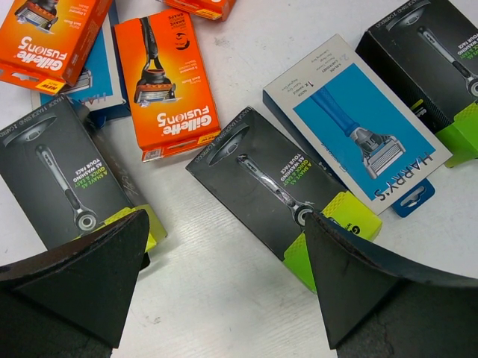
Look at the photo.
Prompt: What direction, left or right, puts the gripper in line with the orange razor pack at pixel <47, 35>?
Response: Left.

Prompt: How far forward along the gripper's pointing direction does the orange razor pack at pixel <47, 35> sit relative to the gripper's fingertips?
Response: 26.4cm.

